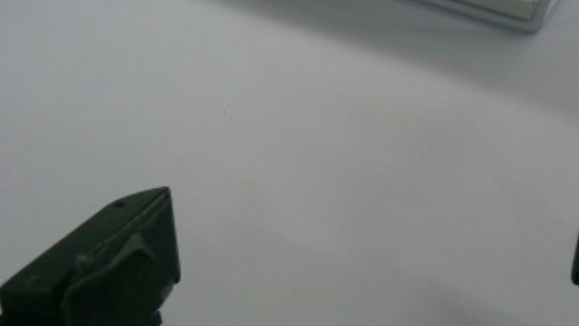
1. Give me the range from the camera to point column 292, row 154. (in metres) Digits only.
0.173
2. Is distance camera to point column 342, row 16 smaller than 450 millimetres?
yes
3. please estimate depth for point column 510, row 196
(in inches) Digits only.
5.6
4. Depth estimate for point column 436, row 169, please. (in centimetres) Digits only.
15.6
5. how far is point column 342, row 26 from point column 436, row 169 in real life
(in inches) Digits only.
3.8
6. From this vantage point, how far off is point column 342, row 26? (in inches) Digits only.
8.4
